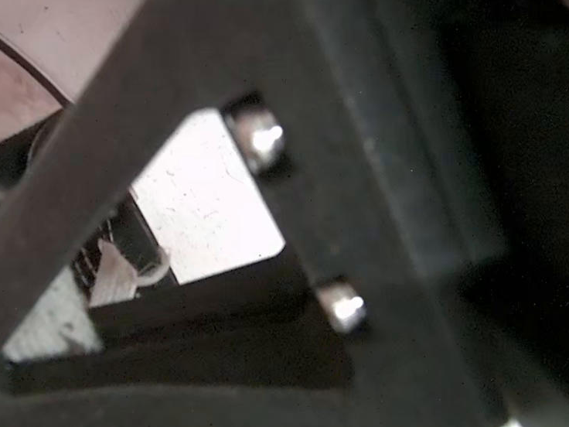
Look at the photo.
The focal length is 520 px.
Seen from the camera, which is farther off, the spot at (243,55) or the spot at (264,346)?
The spot at (264,346).
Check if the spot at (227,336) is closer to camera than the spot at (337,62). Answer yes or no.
No.
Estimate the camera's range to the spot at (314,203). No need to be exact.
6 cm.
